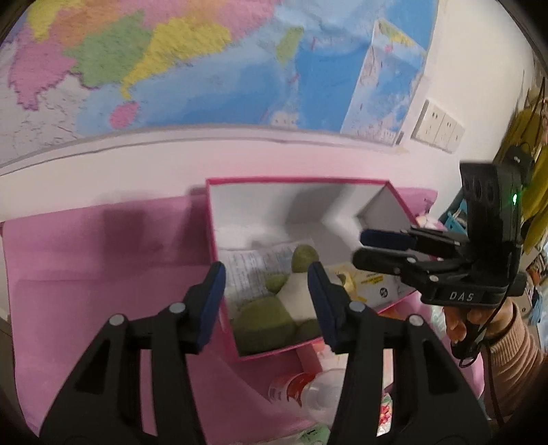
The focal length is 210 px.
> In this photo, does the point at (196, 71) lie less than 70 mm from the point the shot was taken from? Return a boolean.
False
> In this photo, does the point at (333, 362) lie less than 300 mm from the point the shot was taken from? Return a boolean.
True
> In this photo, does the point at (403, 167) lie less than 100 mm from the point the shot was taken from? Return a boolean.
False
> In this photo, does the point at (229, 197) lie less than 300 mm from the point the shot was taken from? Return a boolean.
True
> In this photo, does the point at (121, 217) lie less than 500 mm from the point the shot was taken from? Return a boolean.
True
